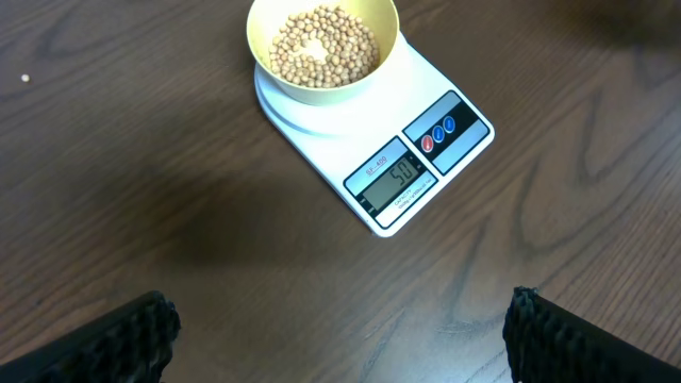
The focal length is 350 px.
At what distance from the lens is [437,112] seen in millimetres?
319

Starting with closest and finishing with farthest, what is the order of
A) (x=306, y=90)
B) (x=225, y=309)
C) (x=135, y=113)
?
(x=306, y=90) < (x=225, y=309) < (x=135, y=113)

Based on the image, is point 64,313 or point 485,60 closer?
point 64,313

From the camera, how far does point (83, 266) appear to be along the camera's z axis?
0.946 ft

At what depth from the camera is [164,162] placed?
318 millimetres

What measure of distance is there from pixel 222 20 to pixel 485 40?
283 mm

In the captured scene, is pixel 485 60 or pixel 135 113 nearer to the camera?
pixel 135 113

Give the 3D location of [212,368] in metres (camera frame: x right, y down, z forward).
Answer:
(-0.102, 0.138, 0.268)

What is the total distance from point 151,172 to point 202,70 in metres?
0.115

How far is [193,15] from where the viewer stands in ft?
1.210

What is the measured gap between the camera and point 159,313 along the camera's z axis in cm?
8.9

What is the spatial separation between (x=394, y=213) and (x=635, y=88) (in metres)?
0.299

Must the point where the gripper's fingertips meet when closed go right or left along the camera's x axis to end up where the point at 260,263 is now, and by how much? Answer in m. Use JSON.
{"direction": "left", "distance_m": 0.069}

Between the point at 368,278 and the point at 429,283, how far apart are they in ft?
0.170

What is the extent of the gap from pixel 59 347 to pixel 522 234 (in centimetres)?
32.6

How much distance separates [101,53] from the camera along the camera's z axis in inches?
13.83

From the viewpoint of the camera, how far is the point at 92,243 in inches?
11.58

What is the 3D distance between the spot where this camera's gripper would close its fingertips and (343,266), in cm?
20.2

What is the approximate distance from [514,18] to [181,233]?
411 mm

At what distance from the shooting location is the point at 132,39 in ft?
1.172

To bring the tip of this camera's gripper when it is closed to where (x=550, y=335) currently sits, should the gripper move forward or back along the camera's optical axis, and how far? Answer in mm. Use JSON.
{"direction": "back", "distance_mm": 17}

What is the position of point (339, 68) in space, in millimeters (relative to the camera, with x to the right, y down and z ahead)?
(-3, -105, 294)

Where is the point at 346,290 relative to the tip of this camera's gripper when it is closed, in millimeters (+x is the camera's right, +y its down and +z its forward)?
(4, 49, 194)

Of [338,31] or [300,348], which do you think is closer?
[300,348]

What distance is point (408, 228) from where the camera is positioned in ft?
1.006

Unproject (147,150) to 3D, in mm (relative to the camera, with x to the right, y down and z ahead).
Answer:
(-183, -39, 321)

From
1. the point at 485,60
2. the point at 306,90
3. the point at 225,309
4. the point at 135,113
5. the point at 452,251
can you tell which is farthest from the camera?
the point at 485,60
